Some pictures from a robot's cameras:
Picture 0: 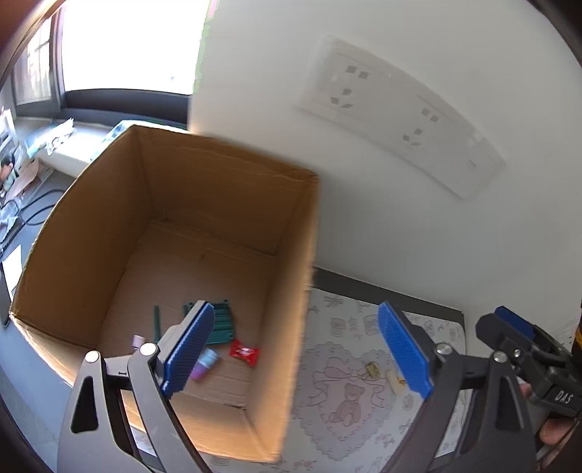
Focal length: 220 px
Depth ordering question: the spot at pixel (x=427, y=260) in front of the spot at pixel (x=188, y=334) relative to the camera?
No.

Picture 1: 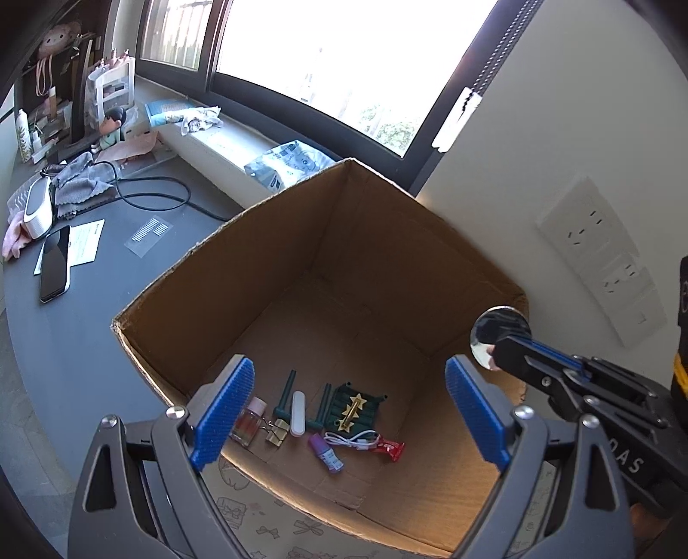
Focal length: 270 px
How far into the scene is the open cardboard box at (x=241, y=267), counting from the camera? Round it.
0.23 m.

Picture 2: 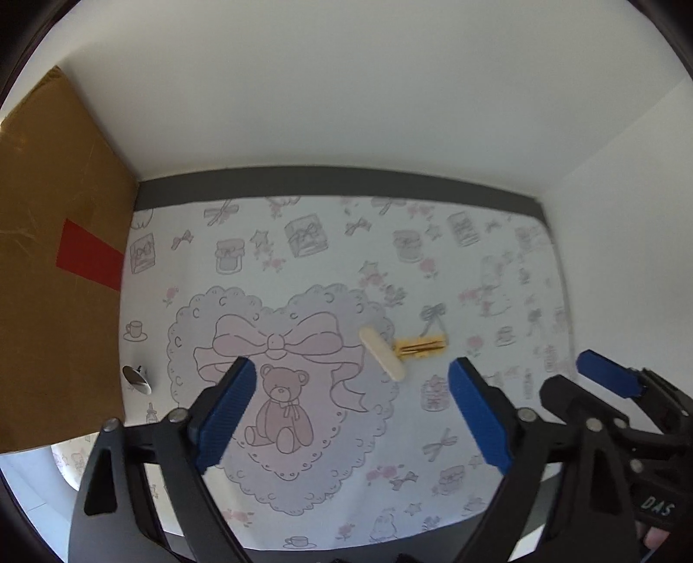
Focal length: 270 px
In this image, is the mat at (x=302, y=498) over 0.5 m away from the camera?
No.

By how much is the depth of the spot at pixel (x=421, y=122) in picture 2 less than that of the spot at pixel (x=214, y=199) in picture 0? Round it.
0.10 m.

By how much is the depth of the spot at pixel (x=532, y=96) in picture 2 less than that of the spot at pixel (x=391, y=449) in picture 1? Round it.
0.13 m.

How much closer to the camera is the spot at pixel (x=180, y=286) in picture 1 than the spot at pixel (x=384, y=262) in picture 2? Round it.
0.11 m.

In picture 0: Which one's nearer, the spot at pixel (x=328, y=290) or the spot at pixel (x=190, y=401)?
The spot at pixel (x=190, y=401).

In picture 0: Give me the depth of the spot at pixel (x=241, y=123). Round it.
0.22 m.

